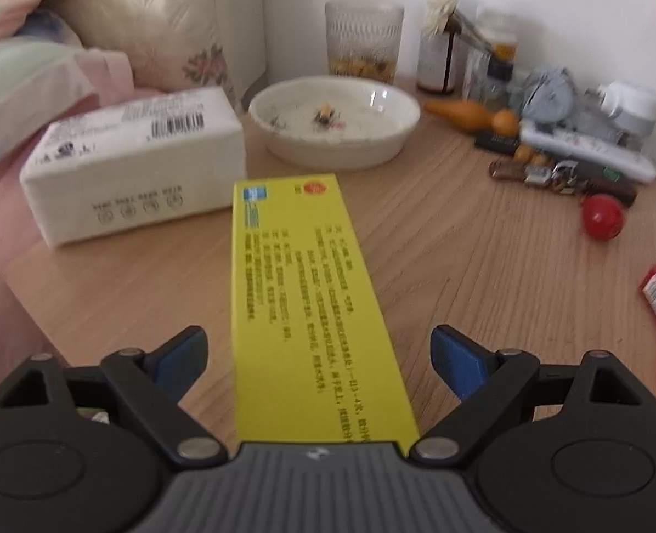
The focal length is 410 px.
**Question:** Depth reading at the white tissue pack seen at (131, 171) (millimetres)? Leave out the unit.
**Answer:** 199

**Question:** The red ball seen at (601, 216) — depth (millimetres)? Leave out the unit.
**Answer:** 216

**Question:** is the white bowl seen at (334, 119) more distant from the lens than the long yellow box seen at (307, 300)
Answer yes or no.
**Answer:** yes

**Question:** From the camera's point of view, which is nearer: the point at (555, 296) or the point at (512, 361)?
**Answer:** point at (512, 361)

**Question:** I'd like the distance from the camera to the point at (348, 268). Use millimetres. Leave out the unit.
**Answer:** 138

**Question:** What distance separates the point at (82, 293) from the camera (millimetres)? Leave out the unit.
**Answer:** 190

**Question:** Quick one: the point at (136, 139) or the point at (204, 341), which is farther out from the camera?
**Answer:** point at (136, 139)

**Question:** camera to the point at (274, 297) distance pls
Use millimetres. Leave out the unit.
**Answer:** 130

